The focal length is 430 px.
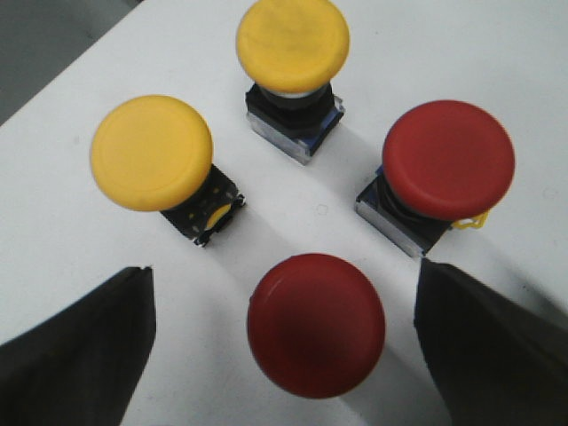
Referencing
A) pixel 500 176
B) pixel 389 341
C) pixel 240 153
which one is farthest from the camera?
pixel 240 153

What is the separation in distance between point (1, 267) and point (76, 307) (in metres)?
0.150

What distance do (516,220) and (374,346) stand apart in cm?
12.0

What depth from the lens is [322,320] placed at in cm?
12.0

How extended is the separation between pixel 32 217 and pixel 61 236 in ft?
0.058

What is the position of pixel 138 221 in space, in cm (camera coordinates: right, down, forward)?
(-6.9, 1.3, 20.7)

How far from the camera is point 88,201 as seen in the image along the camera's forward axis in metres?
0.210

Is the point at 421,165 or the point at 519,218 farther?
the point at 519,218

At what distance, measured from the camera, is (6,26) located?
112.5cm

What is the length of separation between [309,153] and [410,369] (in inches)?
4.03

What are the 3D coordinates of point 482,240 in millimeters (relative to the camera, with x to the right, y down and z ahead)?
(90, 21, 199)

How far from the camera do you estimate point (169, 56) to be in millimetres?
230

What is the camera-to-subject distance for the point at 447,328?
0.324 ft

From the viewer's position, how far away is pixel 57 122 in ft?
0.727

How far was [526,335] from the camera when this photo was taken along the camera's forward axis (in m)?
0.075

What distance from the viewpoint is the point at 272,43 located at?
5.64 inches

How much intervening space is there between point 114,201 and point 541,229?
0.181m

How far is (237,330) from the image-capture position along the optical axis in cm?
19.2

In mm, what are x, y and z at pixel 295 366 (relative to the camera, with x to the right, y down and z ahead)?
(3, 46, 117)

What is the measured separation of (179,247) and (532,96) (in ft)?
0.611

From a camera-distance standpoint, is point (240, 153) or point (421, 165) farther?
point (240, 153)

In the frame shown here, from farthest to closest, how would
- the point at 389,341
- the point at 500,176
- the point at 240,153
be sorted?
the point at 240,153, the point at 389,341, the point at 500,176

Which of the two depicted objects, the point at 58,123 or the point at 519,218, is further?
the point at 58,123
